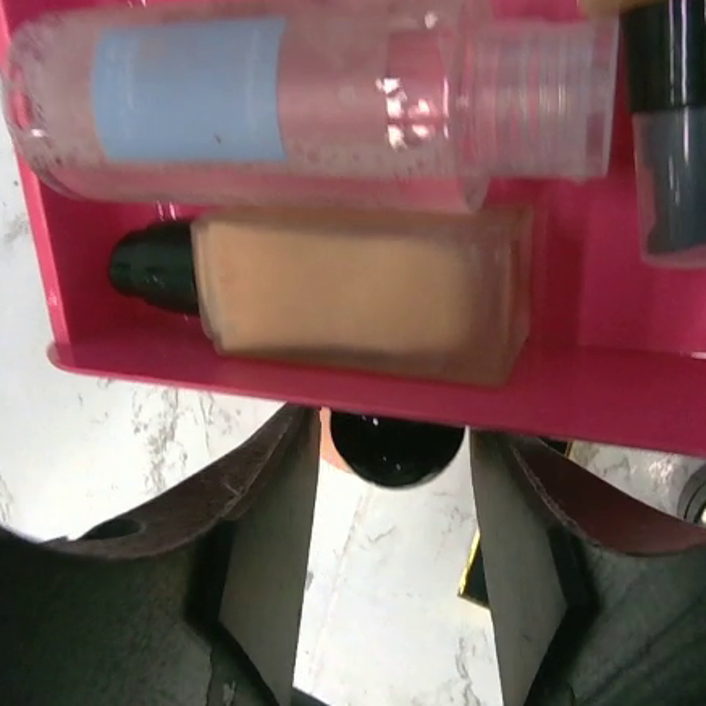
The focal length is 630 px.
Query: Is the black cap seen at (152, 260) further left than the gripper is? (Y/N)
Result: Y
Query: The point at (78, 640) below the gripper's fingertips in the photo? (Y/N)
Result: Y.
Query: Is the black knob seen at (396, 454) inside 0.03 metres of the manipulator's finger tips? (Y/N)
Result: Y
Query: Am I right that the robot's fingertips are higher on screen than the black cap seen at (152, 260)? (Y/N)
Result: N.
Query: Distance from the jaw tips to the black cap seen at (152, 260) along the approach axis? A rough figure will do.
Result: About 1 inch.
